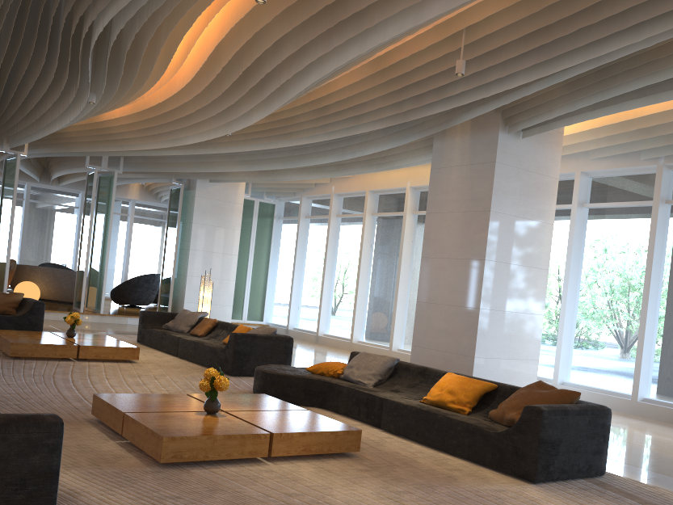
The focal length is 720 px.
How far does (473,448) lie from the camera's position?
566cm

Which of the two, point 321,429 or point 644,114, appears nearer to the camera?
point 321,429

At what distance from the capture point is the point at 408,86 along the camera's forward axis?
28.6 feet

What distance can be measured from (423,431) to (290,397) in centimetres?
191

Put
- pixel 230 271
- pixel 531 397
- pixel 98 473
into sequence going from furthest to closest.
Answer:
pixel 230 271 → pixel 531 397 → pixel 98 473

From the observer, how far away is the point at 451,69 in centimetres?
788

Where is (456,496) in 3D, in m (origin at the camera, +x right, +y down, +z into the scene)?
(0.80, 1.62, 4.63)

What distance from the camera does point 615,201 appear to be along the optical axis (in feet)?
34.9

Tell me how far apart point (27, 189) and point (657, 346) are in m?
18.7

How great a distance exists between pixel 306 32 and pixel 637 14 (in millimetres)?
3101

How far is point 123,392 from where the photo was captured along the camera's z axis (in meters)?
7.39

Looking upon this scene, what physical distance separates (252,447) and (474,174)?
18.2 ft

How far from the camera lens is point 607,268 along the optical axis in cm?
1058

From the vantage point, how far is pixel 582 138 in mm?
10468

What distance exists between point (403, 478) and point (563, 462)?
4.25ft

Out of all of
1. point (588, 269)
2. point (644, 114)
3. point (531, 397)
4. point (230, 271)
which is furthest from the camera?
point (230, 271)

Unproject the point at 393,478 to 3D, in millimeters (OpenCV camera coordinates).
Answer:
(403, 1594, 4949)

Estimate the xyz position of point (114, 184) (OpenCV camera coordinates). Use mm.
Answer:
(-4943, -1497, 16328)

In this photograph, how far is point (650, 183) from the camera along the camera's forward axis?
10183 millimetres

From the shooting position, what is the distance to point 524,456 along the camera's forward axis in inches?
205

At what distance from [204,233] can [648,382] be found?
35.4 feet

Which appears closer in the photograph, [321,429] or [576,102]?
[321,429]
